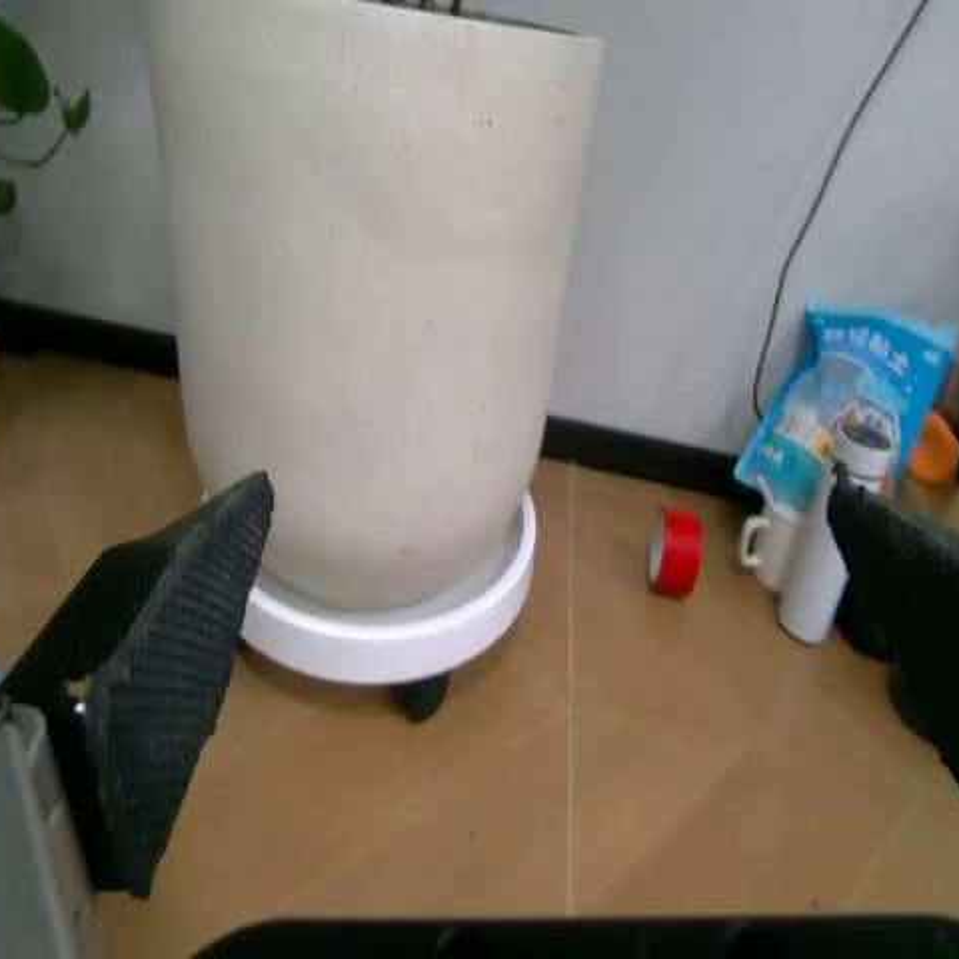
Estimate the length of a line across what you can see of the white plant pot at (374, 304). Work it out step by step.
Physical size ≈ 34.4 cm
Edges: (180, 304), (560, 304)
Apparent size = 560 - 180 = 380 px
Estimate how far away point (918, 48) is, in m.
0.862
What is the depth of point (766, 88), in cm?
90.1
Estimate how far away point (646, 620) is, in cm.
87.1
